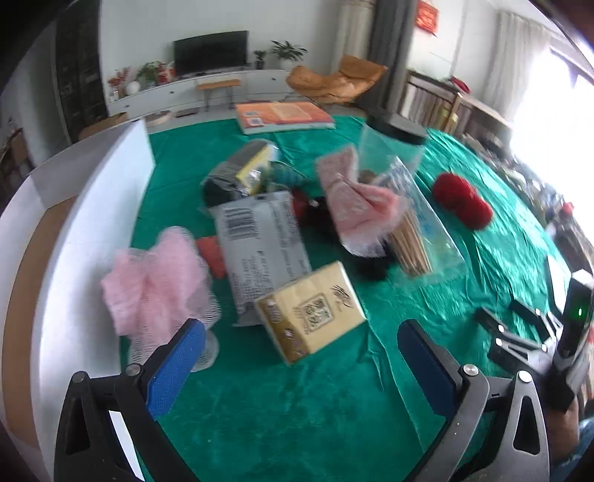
Question: depth of the spot at (219, 228)
Answer in inches.
Answer: 7.7

Question: depth of the spot at (380, 333)
Answer in inches.
Answer: 7.4

Question: depth of the spot at (417, 347)
Answer in inches.
Answer: 3.4

Question: depth of the spot at (224, 346)
Answer in inches.
Answer: 6.7

Question: depth of the spot at (150, 267)
Answer in inches.
Answer: 5.0

Question: depth of the spot at (217, 114)
Answer in inches.
Answer: 74.2

